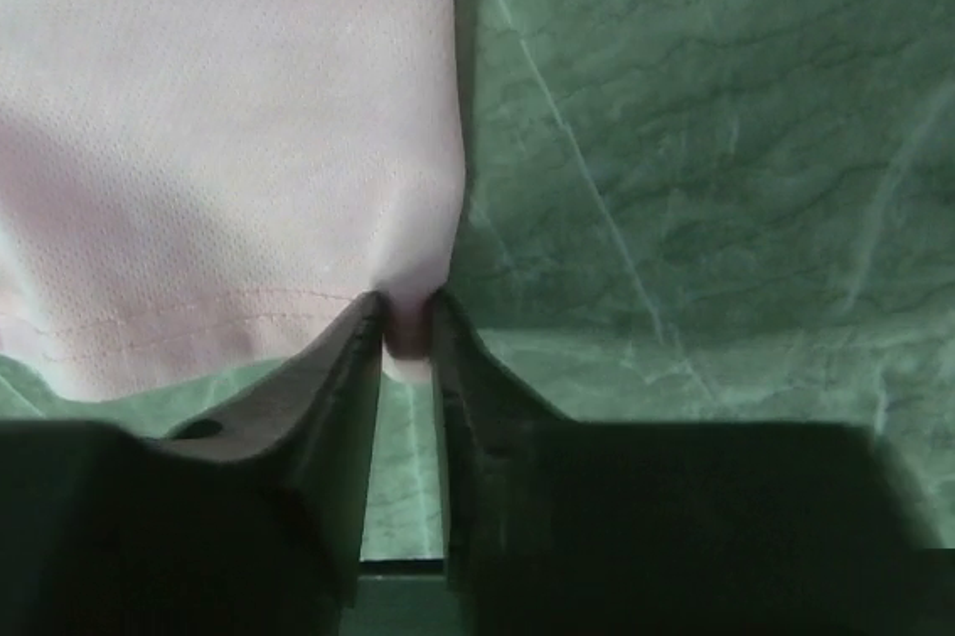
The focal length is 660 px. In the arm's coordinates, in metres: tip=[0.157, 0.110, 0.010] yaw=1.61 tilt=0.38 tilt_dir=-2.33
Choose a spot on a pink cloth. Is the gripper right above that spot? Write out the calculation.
Pink cloth: pixel (170, 127)
Going straight down, the gripper lands at: (405, 310)
Gap right in the picture ≈ -0.047 m
Gap up in the picture ≈ 0.042 m
Picture right, in the arm's axes = (cos(yaw), sin(yaw)) = (cos(1.61), sin(1.61)) = (-0.039, 0.999)
Picture up, in the arm's axes = (-sin(yaw), cos(yaw)) = (-0.999, -0.039)
Move = gap right × picture right + gap up × picture up = -0.047 × (-0.039, 0.999) + 0.042 × (-0.999, -0.039) = (-0.040, -0.049) m
New position = tip + move = (0.157, 0.110) + (-0.040, -0.049) = (0.117, 0.061) m
Length of the move = √((-0.040)² + (-0.049)²) = 0.063 m
Lined up (within 0.02 m)? 0.063 ≥ 0.02, so no
